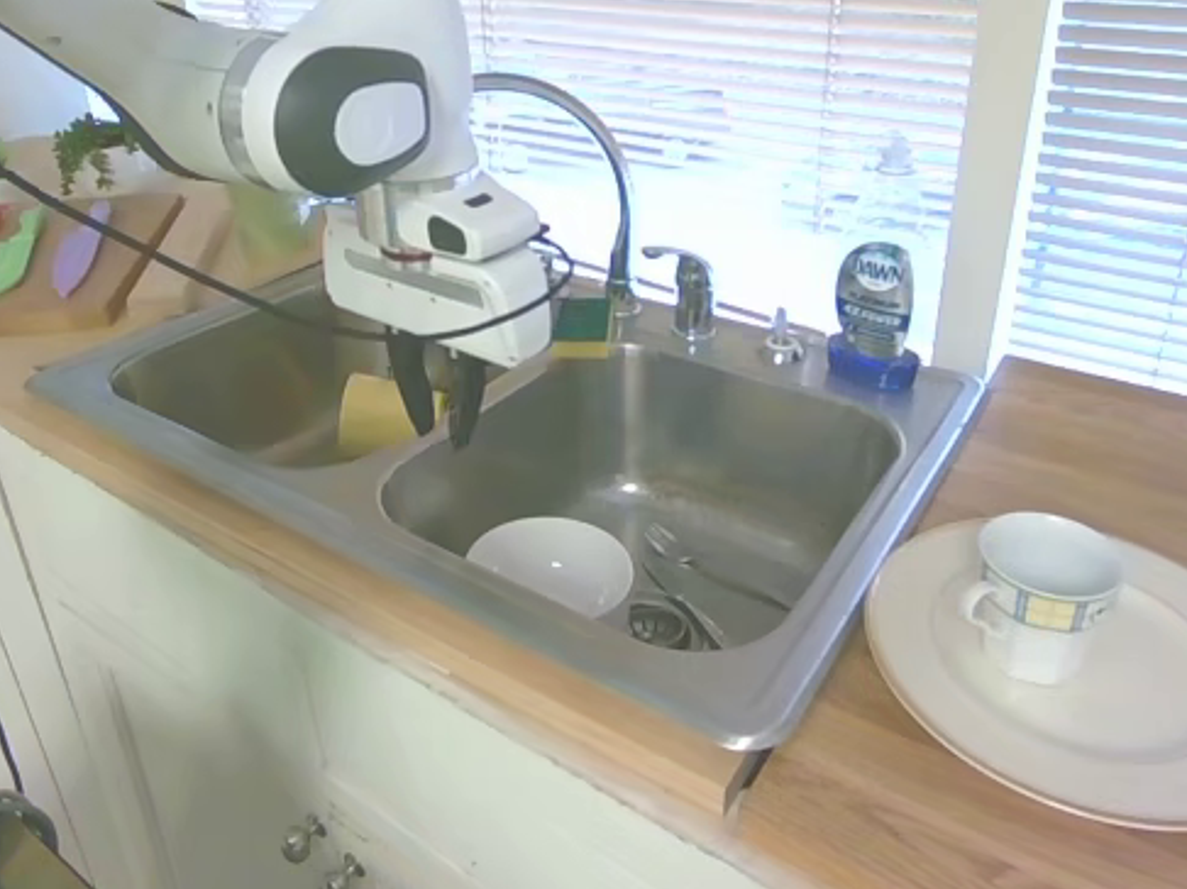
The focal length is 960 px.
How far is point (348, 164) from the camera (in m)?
0.54
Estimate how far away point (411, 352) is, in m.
0.73
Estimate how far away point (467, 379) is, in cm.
68.9
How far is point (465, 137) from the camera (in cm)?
63.3
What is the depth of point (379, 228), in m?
0.64
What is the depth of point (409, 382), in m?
0.74
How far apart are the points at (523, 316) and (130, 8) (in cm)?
29.0
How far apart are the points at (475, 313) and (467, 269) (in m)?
0.04
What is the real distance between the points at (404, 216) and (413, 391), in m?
0.18
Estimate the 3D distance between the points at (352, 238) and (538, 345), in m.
0.17
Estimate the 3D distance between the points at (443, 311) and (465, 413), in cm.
8.5
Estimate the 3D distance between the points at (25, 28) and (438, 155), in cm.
23.4
